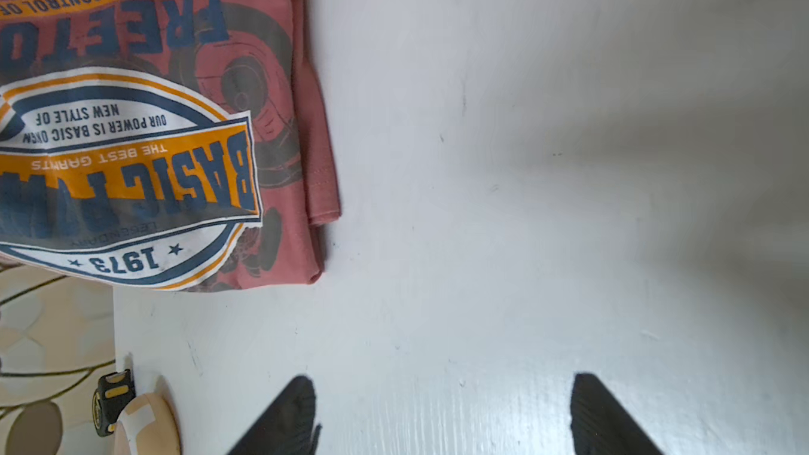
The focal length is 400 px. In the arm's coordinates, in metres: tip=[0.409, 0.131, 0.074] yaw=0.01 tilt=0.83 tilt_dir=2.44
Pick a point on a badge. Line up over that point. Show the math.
Badge: at (91, 186)
Where the gripper would land: (546, 328)
Error right in the picture ~ -0.245 m
Error up in the picture ~ 0.047 m
Picture right, in the arm's axes = (cos(yaw), sin(yaw)) = (cos(0.01), sin(0.01)) = (1.000, 0.010)
Picture up, in the arm's axes = (-sin(yaw), cos(yaw)) = (-0.010, 1.000)
Move = error right * picture right + error up * picture up = -0.245 * (1.000, 0.010) + 0.047 * (-0.010, 1.000) = (-0.245, 0.045) m
New position = tip + move = (0.409, 0.131) + (-0.245, 0.045) = (0.164, 0.176) m
Length of the move = sqrt((-0.245)**2 + 0.045**2) = 0.249 m
Already lined up (within 0.02 m)? 0.249 >= 0.02, so no
